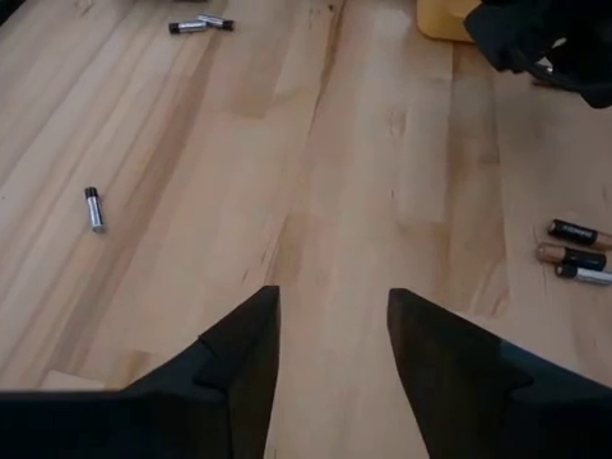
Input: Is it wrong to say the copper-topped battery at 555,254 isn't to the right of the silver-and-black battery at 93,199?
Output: Yes.
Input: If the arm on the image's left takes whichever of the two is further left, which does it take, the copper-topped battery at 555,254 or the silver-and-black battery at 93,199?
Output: The silver-and-black battery.
